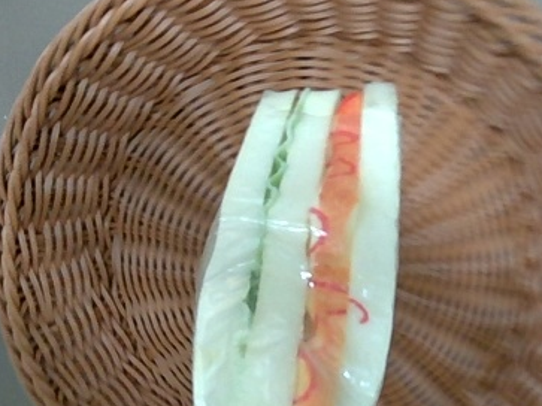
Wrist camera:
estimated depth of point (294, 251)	152 mm
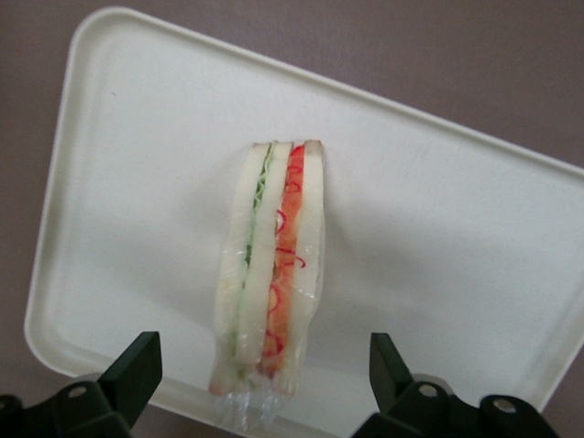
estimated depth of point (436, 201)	234 mm
